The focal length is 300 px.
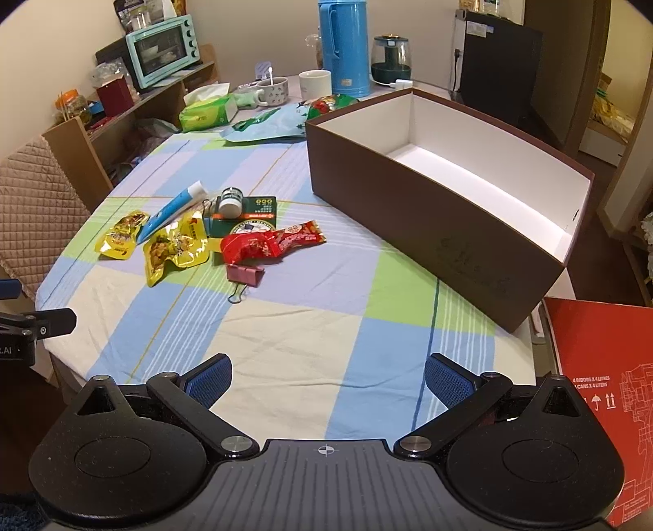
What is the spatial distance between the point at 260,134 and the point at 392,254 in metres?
0.40

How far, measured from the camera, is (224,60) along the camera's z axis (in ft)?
4.05

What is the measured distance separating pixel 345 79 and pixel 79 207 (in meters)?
1.06

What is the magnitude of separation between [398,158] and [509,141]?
0.20 m

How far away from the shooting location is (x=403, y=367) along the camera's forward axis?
0.28m

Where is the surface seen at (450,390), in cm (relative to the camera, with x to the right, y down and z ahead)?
(4.7, 4.1, 10.5)

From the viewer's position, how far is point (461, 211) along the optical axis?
257mm

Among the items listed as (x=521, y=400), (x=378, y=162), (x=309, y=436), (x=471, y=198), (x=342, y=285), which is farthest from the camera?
(x=471, y=198)

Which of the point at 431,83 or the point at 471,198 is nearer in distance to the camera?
the point at 471,198

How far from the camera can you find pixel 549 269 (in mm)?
211

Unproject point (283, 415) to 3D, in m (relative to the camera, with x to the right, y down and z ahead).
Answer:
(-0.040, 0.122, 0.260)

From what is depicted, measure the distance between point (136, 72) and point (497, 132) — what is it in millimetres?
1368

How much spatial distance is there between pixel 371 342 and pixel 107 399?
0.26 metres

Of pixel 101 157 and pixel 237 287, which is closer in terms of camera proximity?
pixel 237 287

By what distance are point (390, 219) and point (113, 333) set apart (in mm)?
380

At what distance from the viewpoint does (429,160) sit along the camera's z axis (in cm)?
49.6

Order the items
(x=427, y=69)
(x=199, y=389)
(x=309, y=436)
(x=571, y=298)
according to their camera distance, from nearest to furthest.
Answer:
(x=199, y=389) → (x=309, y=436) → (x=571, y=298) → (x=427, y=69)

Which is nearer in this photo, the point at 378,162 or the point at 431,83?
the point at 378,162

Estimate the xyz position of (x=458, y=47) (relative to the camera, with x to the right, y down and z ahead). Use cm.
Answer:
(49.8, -88.9, 81.2)

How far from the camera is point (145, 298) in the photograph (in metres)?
0.35

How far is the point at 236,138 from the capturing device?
1.897 ft

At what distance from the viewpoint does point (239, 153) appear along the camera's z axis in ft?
1.82

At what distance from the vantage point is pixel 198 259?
0.38m
